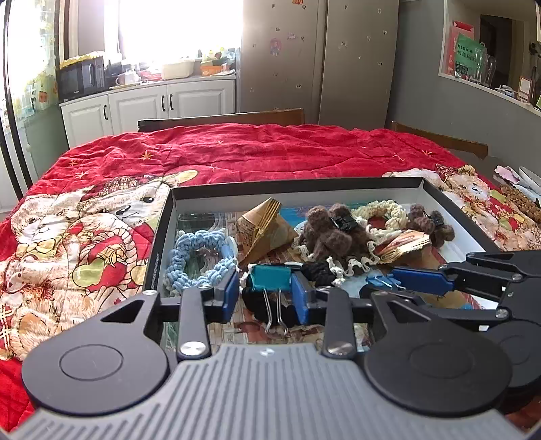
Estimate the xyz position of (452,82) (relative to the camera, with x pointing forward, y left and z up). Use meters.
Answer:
(0.866, -0.914, 0.656)

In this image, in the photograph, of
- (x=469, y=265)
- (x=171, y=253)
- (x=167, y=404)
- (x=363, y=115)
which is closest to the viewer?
(x=167, y=404)

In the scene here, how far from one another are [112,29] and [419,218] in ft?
7.751

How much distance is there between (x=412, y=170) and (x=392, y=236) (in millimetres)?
240

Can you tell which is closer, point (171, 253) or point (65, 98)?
point (171, 253)

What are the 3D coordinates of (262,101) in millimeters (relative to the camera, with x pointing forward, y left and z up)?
(1246, 30, 603)

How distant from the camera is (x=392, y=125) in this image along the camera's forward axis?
657mm

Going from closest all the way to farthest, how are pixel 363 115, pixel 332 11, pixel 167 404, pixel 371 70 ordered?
pixel 167 404 → pixel 332 11 → pixel 371 70 → pixel 363 115

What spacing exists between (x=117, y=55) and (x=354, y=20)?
1693 millimetres

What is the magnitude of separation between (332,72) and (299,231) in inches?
50.48

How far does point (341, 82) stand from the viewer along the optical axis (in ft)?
4.020

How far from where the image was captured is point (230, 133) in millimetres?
471

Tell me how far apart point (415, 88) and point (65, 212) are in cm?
159.9

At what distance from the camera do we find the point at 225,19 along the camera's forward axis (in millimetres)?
1547

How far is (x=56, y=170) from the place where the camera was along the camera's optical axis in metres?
0.349

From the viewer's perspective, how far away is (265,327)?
156mm

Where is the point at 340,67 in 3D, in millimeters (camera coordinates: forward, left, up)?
(1171, -402, 813)

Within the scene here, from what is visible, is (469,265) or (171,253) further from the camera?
(171,253)

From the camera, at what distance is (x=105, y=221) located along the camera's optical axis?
9.93 inches

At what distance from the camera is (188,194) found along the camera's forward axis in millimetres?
244

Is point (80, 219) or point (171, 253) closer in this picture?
point (171, 253)

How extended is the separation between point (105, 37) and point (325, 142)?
6.914ft

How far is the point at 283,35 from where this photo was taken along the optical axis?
104.2 cm
